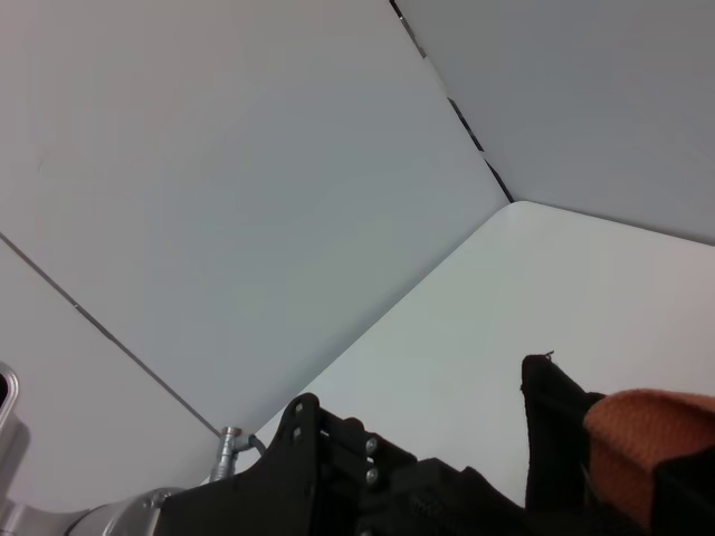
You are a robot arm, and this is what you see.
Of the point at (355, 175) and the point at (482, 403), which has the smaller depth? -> the point at (482, 403)
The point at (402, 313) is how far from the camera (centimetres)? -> 69.5 centimetres
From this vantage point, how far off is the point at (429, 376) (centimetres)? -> 58.9 centimetres
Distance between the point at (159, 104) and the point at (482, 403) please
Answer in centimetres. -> 37.4 centimetres
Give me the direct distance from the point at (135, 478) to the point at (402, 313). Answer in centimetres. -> 31.0 centimetres
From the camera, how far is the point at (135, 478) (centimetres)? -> 67.0 centimetres
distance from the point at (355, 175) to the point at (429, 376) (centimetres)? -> 22.0 centimetres
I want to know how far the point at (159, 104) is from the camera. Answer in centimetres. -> 59.4 centimetres
